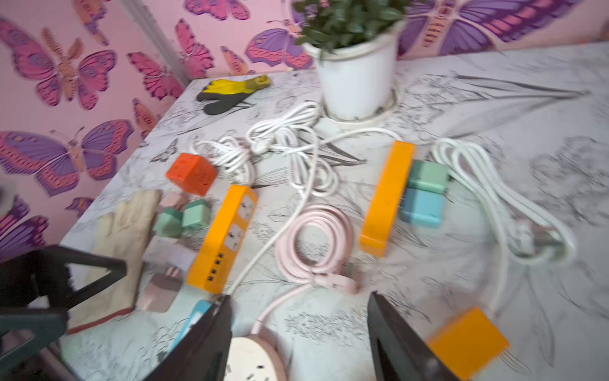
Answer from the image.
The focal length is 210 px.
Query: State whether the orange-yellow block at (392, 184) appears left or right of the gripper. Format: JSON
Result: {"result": "right"}
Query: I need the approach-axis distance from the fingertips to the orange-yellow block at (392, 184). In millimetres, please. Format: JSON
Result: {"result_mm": 193}
